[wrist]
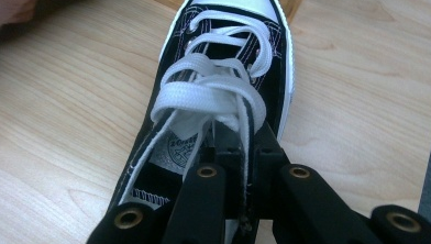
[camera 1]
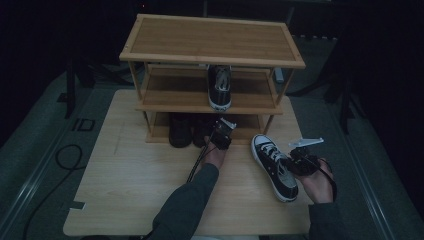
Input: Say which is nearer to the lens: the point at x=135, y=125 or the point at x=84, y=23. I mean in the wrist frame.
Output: the point at x=135, y=125
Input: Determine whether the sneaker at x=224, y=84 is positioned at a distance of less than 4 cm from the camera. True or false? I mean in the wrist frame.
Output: false
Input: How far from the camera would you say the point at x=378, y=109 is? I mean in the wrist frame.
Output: 21.1 cm
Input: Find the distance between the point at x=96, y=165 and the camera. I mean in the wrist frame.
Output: 18.6 cm
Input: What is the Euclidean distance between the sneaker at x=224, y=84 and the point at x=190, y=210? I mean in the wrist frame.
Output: 5.1 cm
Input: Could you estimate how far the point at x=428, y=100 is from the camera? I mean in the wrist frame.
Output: 21.6 cm
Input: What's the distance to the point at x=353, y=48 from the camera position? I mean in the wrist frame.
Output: 23.1 cm
